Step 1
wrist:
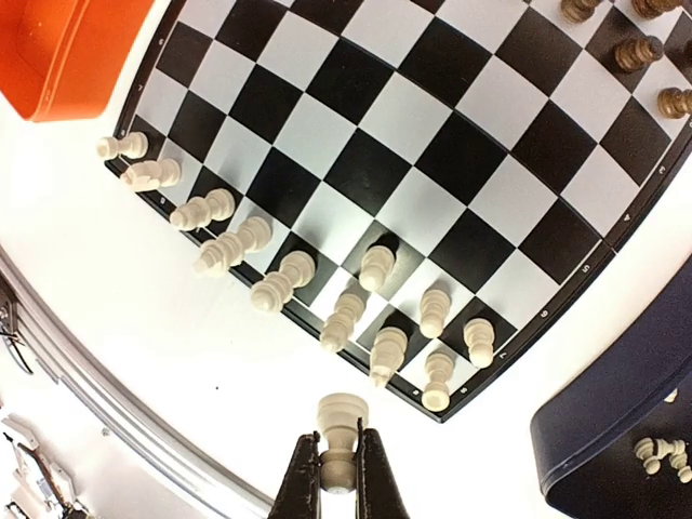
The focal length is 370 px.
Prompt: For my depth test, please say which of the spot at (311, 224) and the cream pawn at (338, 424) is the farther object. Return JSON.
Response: {"result": "spot at (311, 224)"}

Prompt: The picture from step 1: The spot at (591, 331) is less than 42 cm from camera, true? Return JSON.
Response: {"result": true}

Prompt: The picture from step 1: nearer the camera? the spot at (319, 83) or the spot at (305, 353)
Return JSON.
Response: {"result": "spot at (319, 83)"}

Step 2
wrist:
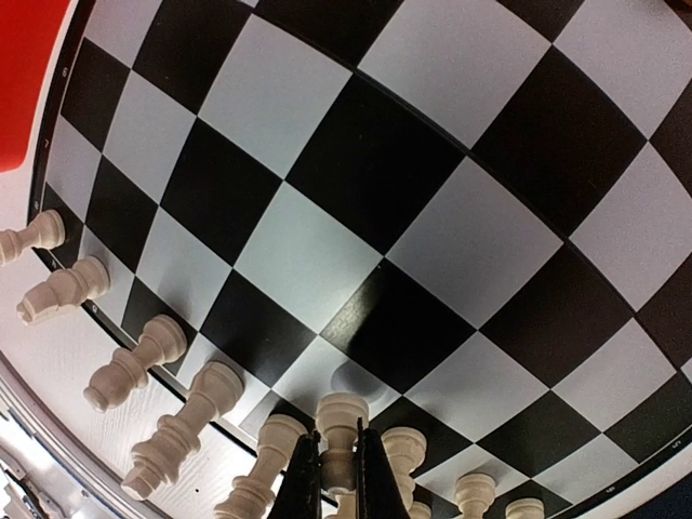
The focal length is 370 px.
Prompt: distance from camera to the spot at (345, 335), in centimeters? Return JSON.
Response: {"result_cm": 10.3}

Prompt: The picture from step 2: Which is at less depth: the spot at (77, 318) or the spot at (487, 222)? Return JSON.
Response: {"result": "spot at (487, 222)"}

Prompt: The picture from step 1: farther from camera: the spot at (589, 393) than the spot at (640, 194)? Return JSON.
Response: {"result": true}

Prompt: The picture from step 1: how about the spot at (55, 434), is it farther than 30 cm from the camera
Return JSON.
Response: {"result": true}

